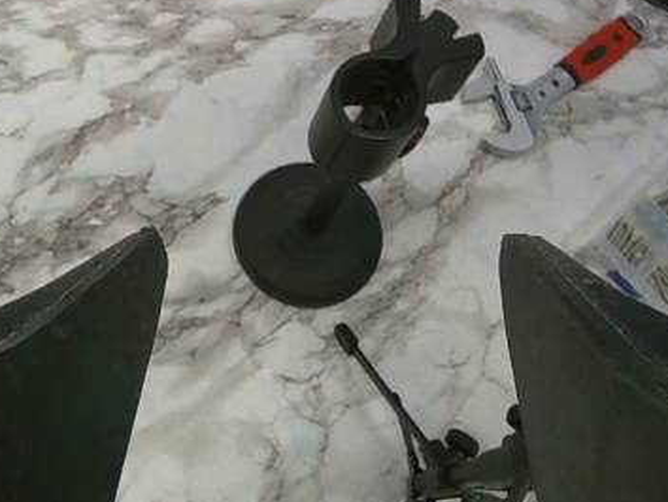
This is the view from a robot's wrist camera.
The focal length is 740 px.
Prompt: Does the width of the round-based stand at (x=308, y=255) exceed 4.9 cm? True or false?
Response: True.

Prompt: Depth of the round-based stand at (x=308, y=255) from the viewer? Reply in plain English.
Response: The round-based stand at (x=308, y=255) is at a depth of 52.2 cm.

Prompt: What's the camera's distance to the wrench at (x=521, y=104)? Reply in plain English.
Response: The camera is separated from the wrench at (x=521, y=104) by 64.7 cm.

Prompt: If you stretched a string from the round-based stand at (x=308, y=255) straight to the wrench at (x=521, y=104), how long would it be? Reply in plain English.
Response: The Euclidean distance from the round-based stand at (x=308, y=255) to the wrench at (x=521, y=104) measures 24.5 cm.

